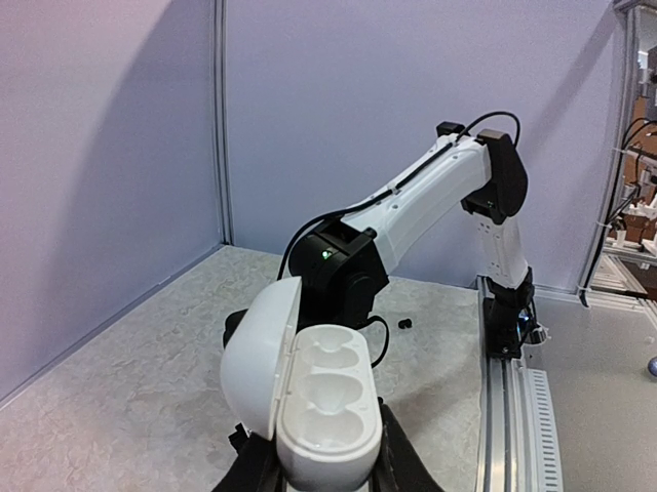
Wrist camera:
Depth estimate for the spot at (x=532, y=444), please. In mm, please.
380 millimeters
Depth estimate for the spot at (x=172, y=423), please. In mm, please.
422 millimeters
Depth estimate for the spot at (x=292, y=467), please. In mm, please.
63 millimeters
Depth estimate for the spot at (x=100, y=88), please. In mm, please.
540 millimeters
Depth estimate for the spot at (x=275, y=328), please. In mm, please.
80 millimeters
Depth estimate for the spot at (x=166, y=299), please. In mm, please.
719 millimeters
